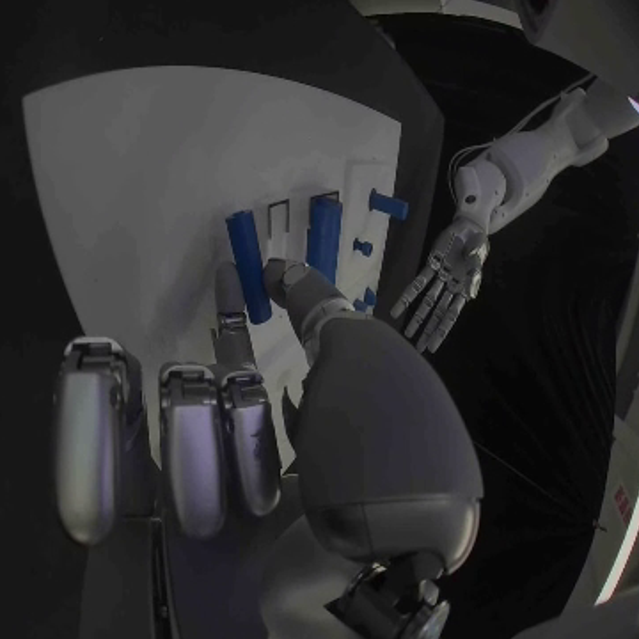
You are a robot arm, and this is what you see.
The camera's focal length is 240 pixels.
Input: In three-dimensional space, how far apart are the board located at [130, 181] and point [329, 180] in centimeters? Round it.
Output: Around 17 cm, point to point.
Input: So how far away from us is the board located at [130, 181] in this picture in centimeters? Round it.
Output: The depth is 8 cm.
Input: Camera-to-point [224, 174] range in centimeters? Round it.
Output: It's roughly 12 cm from the lens.
